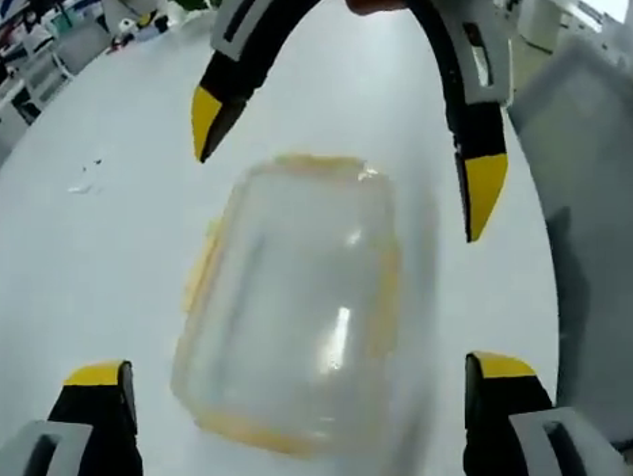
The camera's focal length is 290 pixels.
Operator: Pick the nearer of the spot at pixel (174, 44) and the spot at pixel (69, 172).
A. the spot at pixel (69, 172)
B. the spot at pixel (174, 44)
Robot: A
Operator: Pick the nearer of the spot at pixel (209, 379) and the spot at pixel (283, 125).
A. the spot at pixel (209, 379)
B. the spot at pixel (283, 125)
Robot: A
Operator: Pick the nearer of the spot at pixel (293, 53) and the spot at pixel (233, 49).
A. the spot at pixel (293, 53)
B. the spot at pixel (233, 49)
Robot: B
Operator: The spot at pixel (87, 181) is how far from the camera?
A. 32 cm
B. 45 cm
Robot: A
